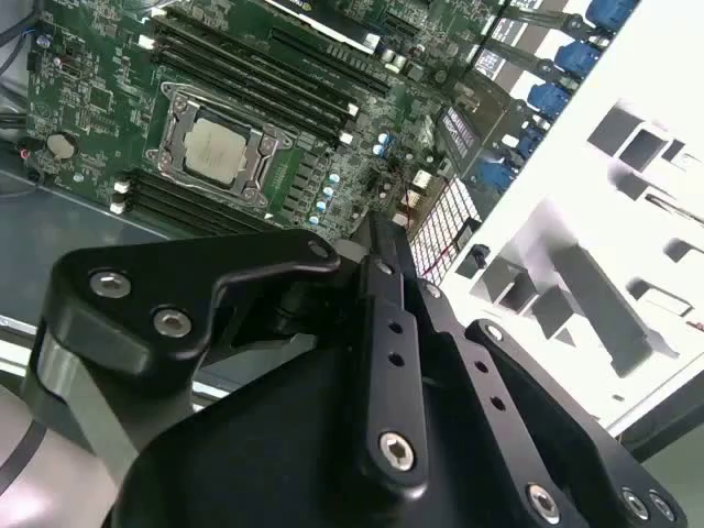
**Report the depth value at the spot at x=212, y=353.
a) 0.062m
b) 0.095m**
b)

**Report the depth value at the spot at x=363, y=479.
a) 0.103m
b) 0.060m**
b)

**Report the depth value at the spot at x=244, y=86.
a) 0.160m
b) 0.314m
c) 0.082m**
b)

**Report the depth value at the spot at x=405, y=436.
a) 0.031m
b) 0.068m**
b)

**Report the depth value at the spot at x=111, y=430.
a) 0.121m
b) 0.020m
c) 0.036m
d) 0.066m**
d)

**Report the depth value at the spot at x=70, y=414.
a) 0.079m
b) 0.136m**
a)

